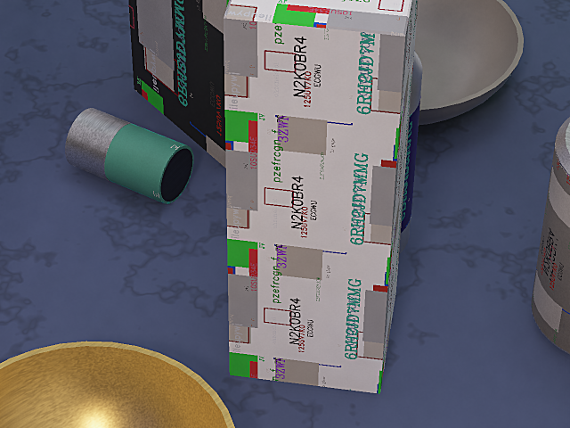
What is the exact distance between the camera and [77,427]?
0.76 metres

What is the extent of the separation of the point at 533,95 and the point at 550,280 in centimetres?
19.9

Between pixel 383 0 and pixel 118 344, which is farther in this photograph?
pixel 118 344

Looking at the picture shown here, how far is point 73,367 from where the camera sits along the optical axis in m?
0.75

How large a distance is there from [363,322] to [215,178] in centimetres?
17.7

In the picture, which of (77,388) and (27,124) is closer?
(77,388)

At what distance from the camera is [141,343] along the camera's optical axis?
81.2 centimetres

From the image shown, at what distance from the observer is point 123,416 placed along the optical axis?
75.6cm

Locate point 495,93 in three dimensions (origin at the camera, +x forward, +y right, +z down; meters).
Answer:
(0.964, 0.121, -0.069)

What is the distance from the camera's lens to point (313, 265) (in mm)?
741

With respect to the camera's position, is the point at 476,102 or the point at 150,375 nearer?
the point at 150,375

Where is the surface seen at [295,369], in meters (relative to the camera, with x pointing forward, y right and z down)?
(0.787, 0.005, 0.073)

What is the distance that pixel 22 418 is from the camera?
74.9 centimetres

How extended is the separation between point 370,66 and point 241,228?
0.11 m

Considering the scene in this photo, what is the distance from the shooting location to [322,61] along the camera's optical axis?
666mm

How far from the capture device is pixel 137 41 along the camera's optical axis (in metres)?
0.93

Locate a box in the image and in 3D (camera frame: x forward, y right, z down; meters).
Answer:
[315,185], at (0.709, 0.013, -0.012)

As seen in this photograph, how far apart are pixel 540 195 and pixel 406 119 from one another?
18.0 cm
